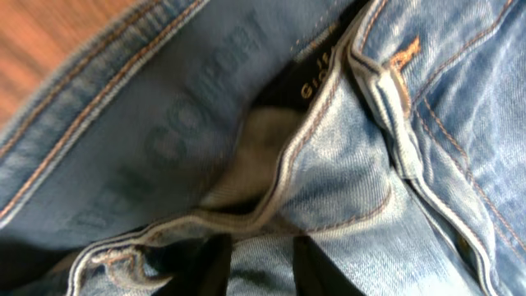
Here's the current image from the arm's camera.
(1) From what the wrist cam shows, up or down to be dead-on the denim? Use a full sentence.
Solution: To be aimed dead at the denim, I should move in my camera view up.
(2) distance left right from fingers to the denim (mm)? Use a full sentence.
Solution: The off-center distance of the denim from the gripper centerline is 52 millimeters to the right.
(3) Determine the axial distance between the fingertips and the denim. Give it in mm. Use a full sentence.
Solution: The forward offset of the denim from the gripper's fingertips along the tool axis is 14 millimeters.
